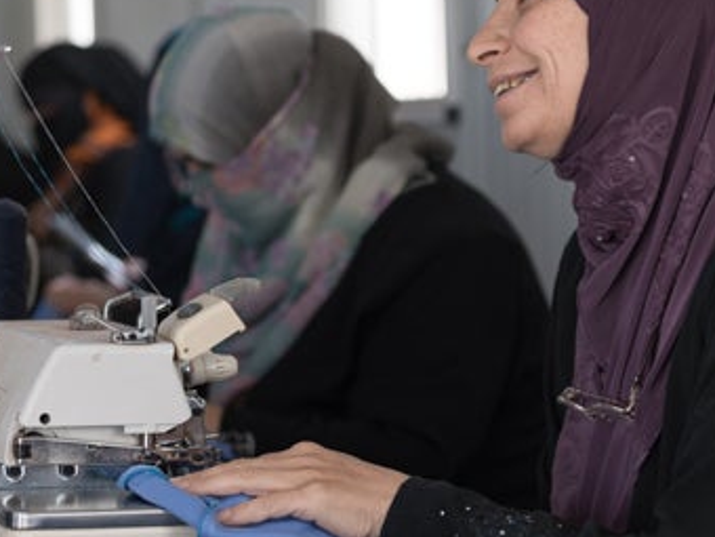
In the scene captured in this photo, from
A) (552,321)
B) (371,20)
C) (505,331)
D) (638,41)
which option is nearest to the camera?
(638,41)

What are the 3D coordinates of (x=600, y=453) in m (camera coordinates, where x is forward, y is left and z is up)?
(1.72, -0.22, -0.17)

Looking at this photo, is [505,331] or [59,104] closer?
[505,331]

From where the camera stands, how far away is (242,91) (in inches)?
122

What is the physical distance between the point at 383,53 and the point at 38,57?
1.45m

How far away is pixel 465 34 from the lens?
393 cm

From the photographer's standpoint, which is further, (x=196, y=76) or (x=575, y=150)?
(x=196, y=76)

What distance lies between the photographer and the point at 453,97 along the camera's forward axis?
4.12 meters

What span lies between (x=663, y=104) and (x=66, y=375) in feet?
1.88

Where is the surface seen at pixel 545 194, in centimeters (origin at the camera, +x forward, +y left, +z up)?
(366, -36, 14)

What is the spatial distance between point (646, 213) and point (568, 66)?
0.49 ft

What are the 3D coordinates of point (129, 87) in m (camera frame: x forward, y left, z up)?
(5.63, 0.69, 0.55)

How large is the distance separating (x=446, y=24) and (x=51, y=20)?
5.69 m

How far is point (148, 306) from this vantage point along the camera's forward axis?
1685mm

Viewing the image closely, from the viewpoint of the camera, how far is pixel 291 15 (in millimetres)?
3241

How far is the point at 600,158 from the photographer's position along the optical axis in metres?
1.68

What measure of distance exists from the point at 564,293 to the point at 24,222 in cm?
81

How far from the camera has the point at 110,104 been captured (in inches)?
220

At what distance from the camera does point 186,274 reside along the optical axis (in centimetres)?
416

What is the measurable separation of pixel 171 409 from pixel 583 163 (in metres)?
0.43

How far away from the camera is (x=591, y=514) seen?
5.68 feet

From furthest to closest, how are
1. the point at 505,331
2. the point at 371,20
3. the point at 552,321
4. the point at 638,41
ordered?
1. the point at 371,20
2. the point at 505,331
3. the point at 552,321
4. the point at 638,41

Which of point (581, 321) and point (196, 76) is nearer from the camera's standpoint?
point (581, 321)
